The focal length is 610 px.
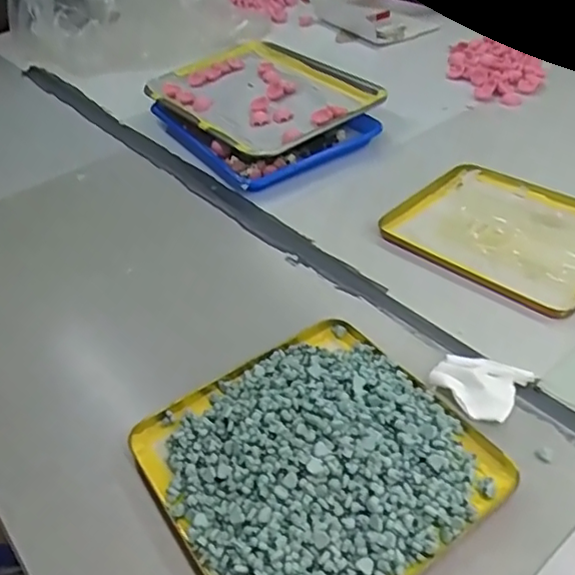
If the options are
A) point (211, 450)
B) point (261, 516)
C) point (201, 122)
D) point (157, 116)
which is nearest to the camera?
point (261, 516)

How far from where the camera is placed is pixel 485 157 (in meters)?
0.879

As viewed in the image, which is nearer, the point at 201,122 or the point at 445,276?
the point at 445,276

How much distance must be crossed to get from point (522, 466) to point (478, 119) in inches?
25.44

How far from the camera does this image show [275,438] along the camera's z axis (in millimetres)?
502

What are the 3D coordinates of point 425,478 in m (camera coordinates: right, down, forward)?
(0.106, 0.147, 0.473)

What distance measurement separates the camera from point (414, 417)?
51.3cm

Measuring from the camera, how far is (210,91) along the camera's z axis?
41.91 inches

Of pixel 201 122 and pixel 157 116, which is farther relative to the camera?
pixel 157 116

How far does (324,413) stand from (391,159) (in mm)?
490

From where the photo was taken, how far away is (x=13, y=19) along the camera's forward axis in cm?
137.5

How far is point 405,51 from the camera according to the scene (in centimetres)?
123.3

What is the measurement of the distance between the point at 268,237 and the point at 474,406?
348 millimetres

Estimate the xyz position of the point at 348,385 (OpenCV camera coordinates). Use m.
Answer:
(0.054, 0.087, 0.546)

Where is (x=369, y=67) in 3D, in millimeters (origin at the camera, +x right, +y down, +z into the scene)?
(158, -426, 1190)

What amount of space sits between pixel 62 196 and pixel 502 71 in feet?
2.552

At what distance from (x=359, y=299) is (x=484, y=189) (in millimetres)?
266

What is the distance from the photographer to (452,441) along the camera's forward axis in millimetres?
500

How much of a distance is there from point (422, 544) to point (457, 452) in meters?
0.084

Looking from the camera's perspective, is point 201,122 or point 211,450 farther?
point 201,122

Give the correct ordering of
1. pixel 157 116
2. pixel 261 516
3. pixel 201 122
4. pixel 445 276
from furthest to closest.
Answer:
pixel 157 116 → pixel 201 122 → pixel 445 276 → pixel 261 516

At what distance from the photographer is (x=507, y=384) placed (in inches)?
22.00

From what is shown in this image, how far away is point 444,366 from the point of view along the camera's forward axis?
1.884ft
